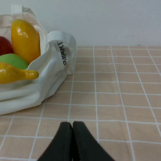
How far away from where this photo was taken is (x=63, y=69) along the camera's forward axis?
1.364ft

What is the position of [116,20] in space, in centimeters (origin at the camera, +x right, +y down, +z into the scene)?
(9.4, -16.1, 55.8)

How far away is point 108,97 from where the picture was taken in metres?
0.408

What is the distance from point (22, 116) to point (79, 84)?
14.9 cm

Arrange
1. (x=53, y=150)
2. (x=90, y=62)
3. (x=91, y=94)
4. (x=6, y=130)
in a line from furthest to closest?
1. (x=90, y=62)
2. (x=91, y=94)
3. (x=6, y=130)
4. (x=53, y=150)

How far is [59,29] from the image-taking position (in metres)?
0.570

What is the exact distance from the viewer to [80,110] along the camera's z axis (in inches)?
14.62

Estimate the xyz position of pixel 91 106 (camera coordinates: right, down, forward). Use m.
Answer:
(0.020, 0.049, 0.382)

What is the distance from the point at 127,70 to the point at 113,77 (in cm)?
4.8

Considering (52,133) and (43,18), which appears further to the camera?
(43,18)

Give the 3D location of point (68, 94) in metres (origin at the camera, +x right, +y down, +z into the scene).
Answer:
(-0.024, 0.029, 0.410)

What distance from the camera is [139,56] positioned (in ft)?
1.829

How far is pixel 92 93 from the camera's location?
0.418m

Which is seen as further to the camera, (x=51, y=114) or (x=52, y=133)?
(x=51, y=114)

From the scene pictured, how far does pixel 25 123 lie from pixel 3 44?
169 mm

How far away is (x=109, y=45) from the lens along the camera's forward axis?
603mm

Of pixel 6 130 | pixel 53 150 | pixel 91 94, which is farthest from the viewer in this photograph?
pixel 91 94

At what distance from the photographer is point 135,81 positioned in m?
0.457

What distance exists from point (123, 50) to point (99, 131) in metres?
0.314

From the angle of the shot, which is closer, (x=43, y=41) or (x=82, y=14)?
(x=43, y=41)

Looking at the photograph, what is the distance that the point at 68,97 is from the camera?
0.404 metres

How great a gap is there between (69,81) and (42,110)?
110 millimetres

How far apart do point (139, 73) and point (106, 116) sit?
170mm
